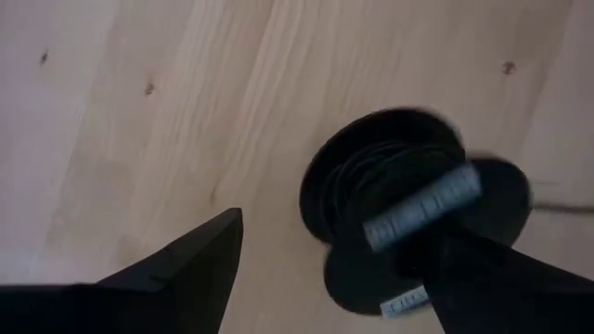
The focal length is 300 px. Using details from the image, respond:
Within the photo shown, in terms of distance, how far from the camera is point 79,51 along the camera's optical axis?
0.541 ft

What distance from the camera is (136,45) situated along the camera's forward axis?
0.159 m

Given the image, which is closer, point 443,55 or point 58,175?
point 443,55

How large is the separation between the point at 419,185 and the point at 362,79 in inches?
2.60

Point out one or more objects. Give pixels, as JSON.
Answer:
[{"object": "cord", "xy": [390, 199]}]

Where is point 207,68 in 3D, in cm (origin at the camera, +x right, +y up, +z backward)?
(-4.7, 5.1, -15.2)

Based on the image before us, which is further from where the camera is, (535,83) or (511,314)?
(535,83)

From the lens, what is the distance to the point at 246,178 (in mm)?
148

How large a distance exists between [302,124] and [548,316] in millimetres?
111

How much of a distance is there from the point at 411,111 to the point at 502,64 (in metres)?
0.043

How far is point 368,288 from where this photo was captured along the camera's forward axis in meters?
0.098

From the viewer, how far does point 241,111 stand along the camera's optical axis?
149 mm

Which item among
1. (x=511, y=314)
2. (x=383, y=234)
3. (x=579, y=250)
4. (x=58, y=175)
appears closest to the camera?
(x=511, y=314)

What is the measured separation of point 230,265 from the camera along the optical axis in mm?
92

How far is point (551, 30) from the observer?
12.6cm

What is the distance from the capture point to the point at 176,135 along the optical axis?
0.507 ft

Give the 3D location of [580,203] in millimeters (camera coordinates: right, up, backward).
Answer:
(117, -14, -124)

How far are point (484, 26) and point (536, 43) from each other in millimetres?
22
